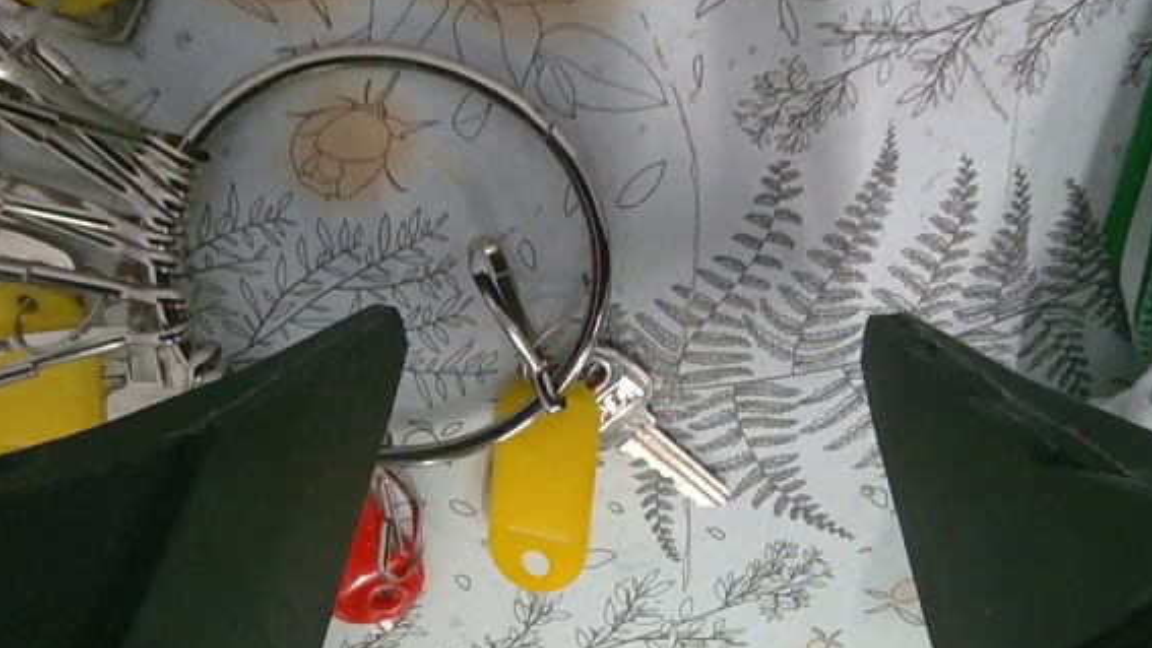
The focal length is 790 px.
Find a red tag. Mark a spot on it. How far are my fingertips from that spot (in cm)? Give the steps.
Where the fingertips would meet: pixel (629, 327), depth ≈ 14.9 cm
Red tag: pixel (376, 561), depth ≈ 17.1 cm
Ahead = object depth − fingertip depth = 17.1 − 14.9 = 2.2 cm
Right of the fingertips ≈ -5.5 cm
Down from the fingertips ≈ 5.4 cm
Distance = √(ahead² + right² + down²) = √(2.2² + (-5.5)² + 5.4²) = 8.0 cm
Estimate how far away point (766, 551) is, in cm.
19.1
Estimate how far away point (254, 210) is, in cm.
14.6
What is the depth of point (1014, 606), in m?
0.091
